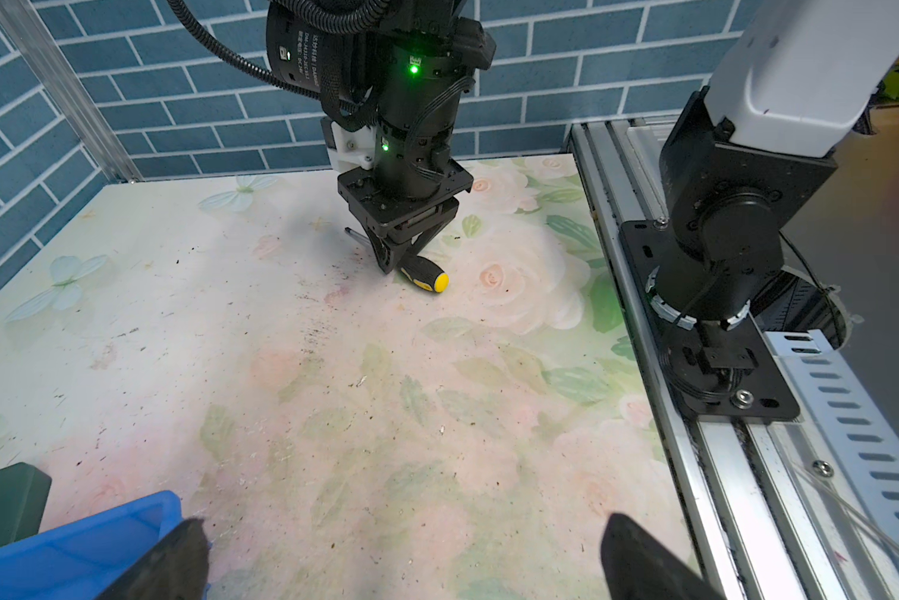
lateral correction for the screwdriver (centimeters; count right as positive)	2.3
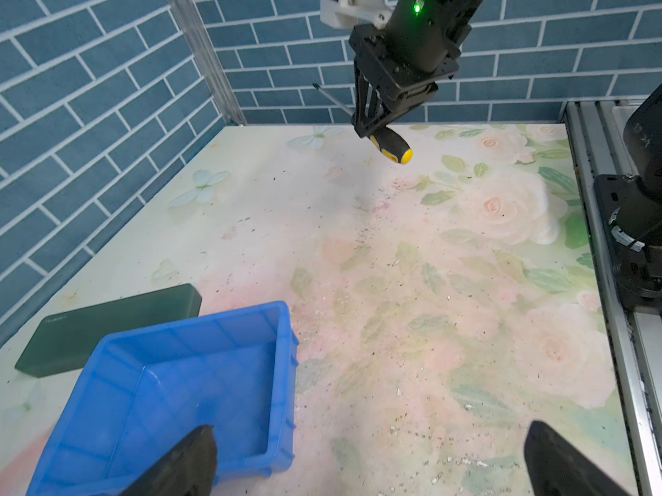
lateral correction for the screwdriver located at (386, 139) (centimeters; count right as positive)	2.2
